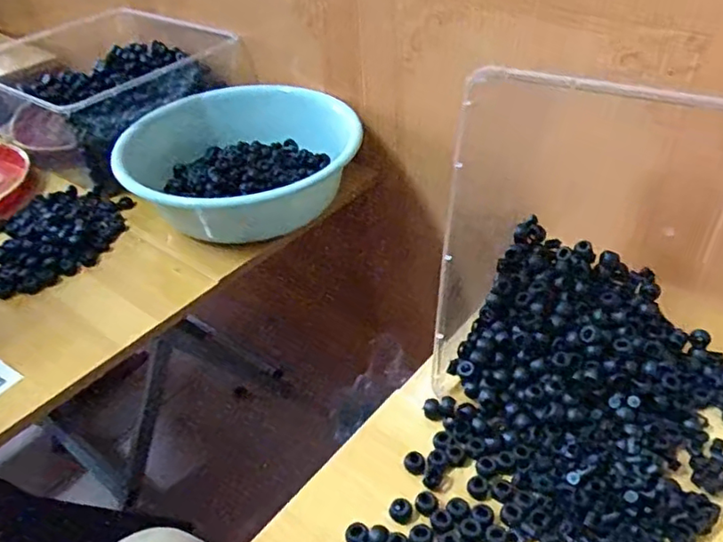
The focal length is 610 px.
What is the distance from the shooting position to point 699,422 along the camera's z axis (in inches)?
19.88

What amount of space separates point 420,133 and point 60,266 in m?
0.489

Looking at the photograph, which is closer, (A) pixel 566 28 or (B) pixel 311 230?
(A) pixel 566 28

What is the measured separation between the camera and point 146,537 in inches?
20.48

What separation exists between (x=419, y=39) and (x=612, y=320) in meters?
0.412

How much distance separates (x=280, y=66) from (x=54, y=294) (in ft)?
1.572

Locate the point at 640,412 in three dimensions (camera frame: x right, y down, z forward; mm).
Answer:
(231, 117, 497)

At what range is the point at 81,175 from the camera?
908mm

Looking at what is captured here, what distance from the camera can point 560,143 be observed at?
0.698m

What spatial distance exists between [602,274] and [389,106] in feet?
1.276

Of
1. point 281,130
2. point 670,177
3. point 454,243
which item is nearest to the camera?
point 670,177

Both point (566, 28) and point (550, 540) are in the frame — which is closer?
point (550, 540)

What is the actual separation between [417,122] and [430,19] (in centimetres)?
13.6

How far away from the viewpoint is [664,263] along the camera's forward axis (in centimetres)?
63.6

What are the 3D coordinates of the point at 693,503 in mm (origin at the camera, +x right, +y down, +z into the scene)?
(243, 170, 440)

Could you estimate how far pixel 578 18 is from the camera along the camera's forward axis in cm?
59.9

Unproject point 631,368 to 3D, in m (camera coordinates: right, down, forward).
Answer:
(0.231, 0.083, 0.515)

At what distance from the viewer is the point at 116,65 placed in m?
1.040

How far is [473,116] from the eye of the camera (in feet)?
2.361

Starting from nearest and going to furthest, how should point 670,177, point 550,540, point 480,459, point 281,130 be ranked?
point 550,540, point 480,459, point 670,177, point 281,130

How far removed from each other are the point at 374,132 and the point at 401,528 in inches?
22.52

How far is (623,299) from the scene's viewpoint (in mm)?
544

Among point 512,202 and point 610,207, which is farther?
point 512,202
